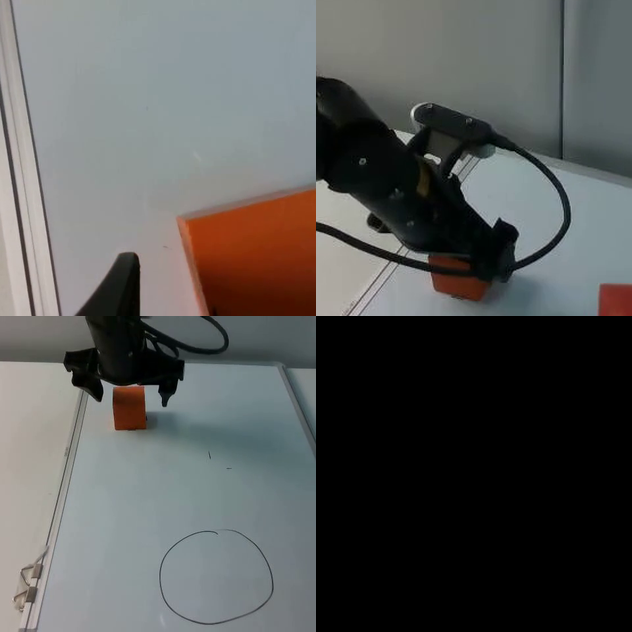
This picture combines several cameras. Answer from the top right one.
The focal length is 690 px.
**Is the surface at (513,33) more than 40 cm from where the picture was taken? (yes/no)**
yes

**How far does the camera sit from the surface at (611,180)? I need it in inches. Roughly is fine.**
around 32 in

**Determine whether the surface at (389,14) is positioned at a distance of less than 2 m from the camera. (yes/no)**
yes

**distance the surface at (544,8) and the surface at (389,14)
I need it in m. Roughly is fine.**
around 0.22 m

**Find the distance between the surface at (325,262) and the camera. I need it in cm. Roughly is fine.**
around 76 cm

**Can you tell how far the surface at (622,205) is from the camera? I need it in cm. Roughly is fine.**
around 79 cm

